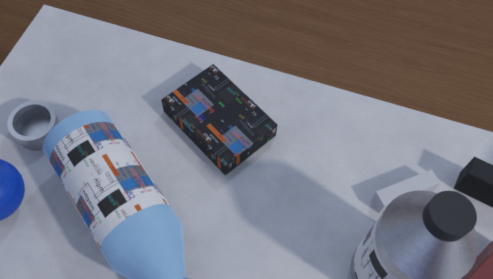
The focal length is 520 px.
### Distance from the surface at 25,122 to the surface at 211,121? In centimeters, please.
18.6

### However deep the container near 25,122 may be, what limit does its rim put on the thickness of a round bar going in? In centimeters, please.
3.6

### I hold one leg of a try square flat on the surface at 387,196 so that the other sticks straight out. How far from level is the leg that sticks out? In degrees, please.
90

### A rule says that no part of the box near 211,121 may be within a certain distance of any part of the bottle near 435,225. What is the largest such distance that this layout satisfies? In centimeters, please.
13.1

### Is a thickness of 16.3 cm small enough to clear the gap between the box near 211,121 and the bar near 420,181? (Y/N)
N.

